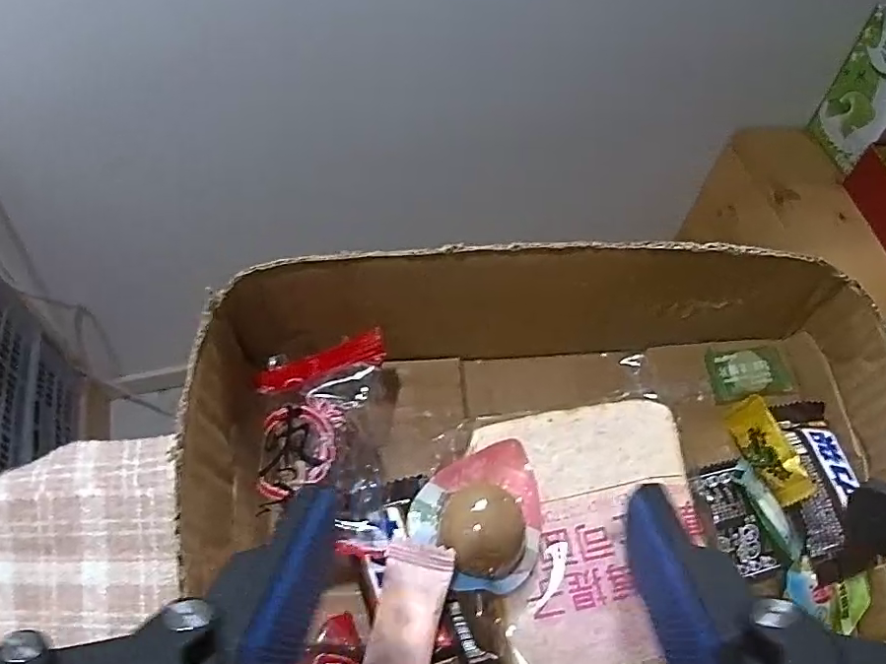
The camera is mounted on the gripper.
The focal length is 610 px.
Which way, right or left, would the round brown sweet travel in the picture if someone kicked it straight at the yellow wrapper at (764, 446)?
Right
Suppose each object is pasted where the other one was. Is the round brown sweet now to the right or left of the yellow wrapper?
Right
